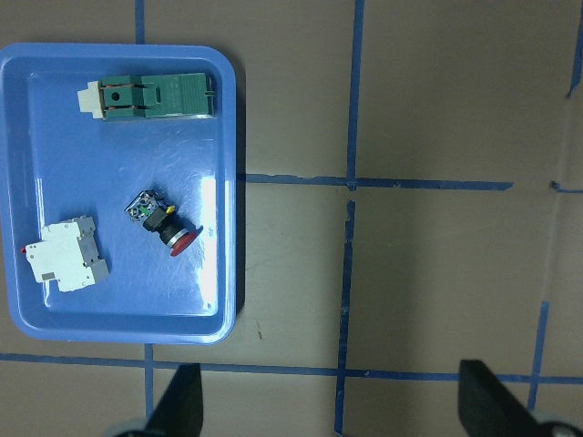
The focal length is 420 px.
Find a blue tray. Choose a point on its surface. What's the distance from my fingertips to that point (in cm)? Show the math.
Where the fingertips would meet: at (326, 371), depth ≈ 16.0 cm
Blue tray: at (69, 164), depth ≈ 48.9 cm
Ahead = object depth - fingertip depth = 48.9 - 16.0 = 32.9 cm
Right of the fingertips ≈ -27.2 cm
Down from the fingertips ≈ -12.2 cm
Distance = √(ahead² + right² + down²) = √(32.9² + (-27.2)² + (-12.2)²) = 44.4 cm
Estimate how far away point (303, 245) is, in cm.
50.1
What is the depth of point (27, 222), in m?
0.490
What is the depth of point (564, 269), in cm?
50.0
